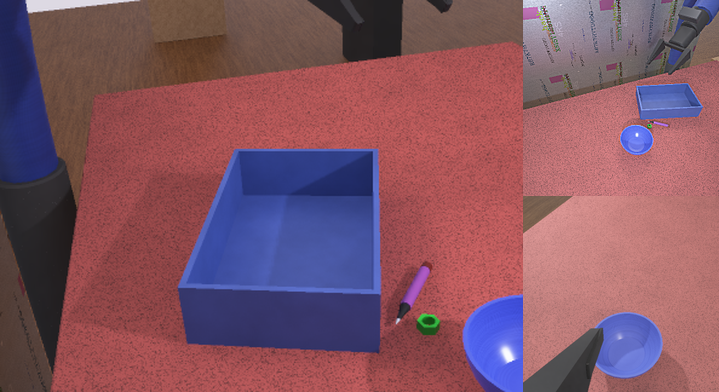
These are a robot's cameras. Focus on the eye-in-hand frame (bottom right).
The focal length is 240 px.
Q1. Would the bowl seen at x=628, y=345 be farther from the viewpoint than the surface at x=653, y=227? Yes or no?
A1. no

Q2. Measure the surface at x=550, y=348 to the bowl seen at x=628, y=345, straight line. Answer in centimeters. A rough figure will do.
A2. I'd say 13 centimeters.

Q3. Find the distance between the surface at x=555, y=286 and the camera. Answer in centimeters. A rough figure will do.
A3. Approximately 52 centimeters.

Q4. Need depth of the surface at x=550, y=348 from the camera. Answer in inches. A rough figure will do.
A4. I'd estimate 17 inches.

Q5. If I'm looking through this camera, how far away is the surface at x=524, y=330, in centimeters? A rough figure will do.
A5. I'd estimate 45 centimeters.

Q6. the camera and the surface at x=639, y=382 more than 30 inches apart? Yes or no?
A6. no

